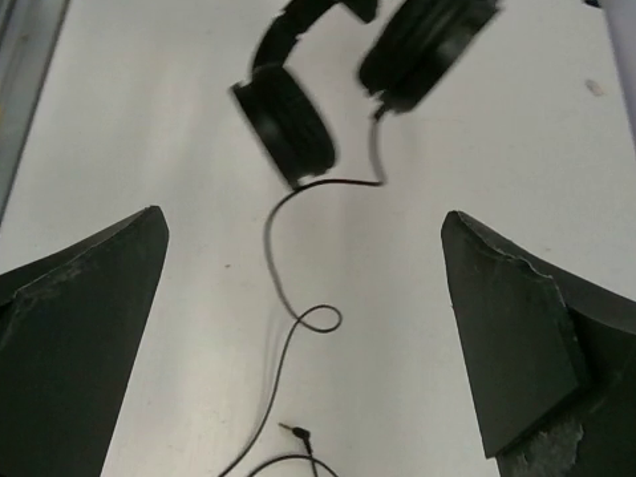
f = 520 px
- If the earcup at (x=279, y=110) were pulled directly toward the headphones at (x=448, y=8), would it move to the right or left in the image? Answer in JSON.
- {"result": "right"}
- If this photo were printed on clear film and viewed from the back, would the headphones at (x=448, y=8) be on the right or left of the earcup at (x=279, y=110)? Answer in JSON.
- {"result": "left"}
